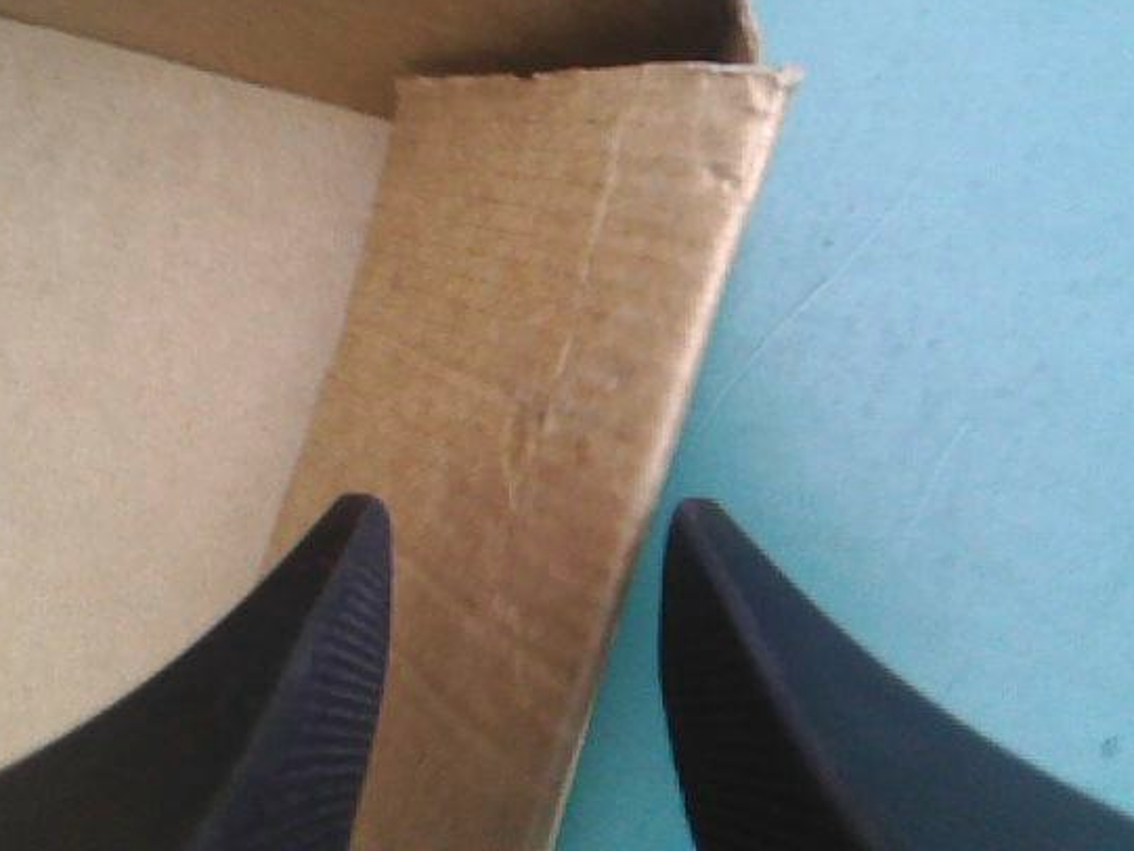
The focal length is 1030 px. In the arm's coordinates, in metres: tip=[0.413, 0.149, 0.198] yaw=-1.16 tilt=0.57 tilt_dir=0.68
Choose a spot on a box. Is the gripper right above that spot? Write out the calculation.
Box: pixel (275, 195)
Going straight down, the gripper lands at: (600, 534)
Gap right in the picture ≈ -0.081 m
Gap up in the picture ≈ 0.080 m
Picture right, in the arm's axes = (cos(yaw), sin(yaw)) = (cos(-1.16), sin(-1.16)) = (0.399, -0.917)
Picture up, in the arm's axes = (-sin(yaw), cos(yaw)) = (0.917, 0.399)
Move = gap right * picture right + gap up * picture up = -0.081 * (0.399, -0.917) + 0.080 * (0.917, 0.399) = (0.041, 0.106) m
New position = tip + move = (0.413, 0.149) + (0.041, 0.106) = (0.454, 0.255) m
Distance to move = sqrt(0.041^2 + 0.106^2) = 0.114 m
Lined up (within 0.02 m)? 0.114 >= 0.02, so no
